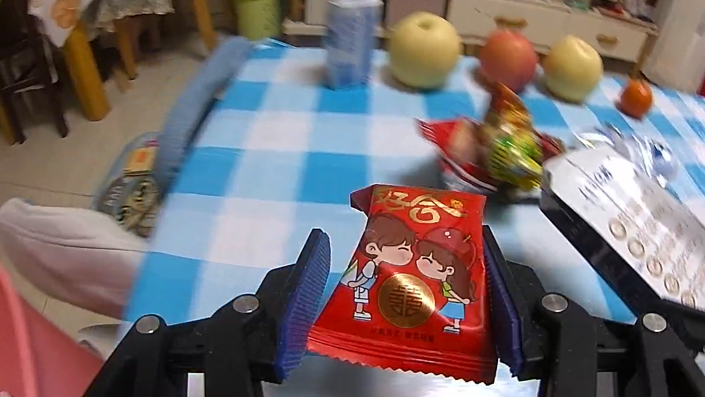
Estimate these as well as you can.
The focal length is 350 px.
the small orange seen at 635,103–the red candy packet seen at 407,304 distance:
45.0 cm
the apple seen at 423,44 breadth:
7.7 cm
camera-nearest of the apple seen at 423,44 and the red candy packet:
The red candy packet
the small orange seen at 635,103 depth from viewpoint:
39.3 cm
